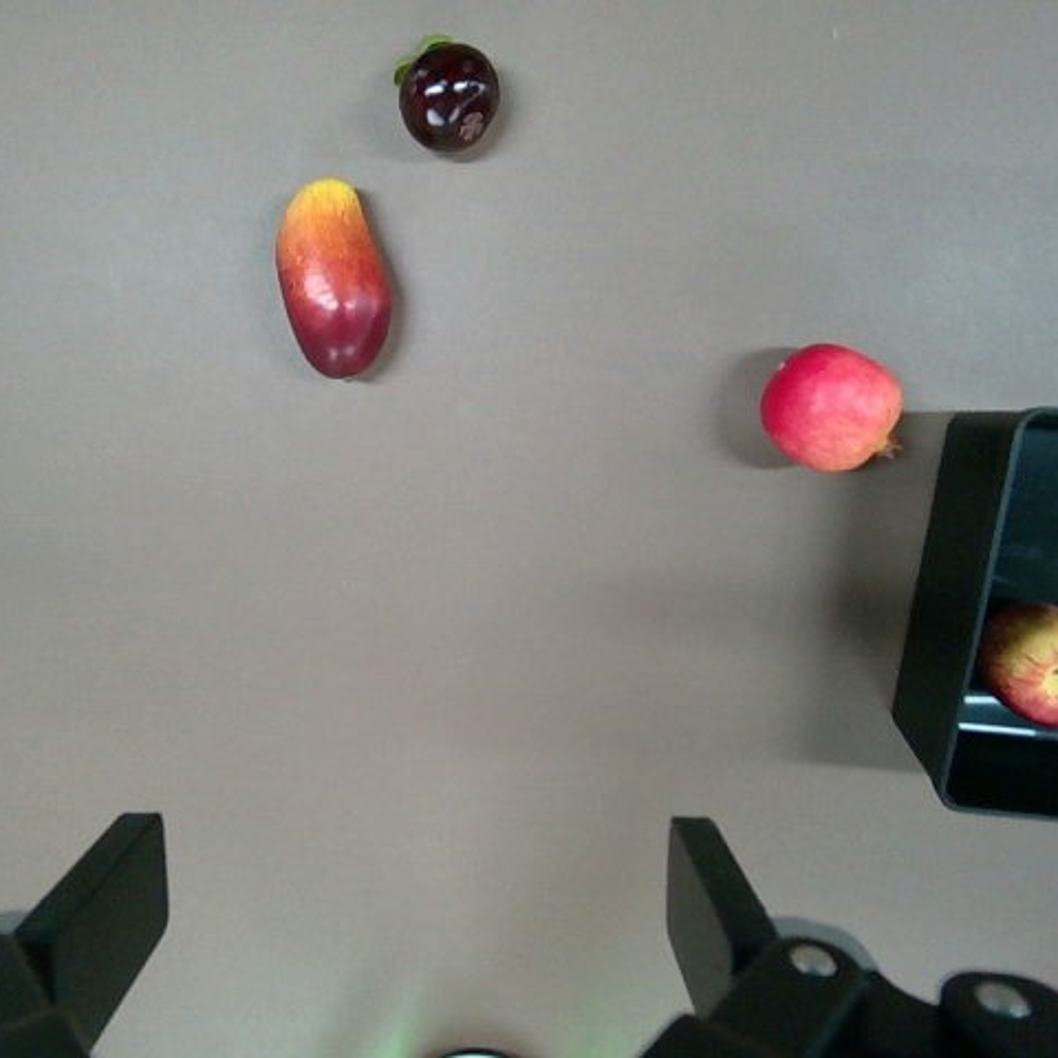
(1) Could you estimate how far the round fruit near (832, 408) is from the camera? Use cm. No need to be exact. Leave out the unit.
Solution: 49
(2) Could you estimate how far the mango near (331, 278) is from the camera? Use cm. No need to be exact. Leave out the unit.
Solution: 52
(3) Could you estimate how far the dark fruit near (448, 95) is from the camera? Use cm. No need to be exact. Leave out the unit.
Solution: 49
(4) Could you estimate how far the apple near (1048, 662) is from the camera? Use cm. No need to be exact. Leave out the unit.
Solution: 51
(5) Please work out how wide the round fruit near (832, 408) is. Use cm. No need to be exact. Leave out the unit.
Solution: 8
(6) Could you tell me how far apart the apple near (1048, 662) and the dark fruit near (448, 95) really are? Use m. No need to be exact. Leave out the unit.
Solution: 0.49
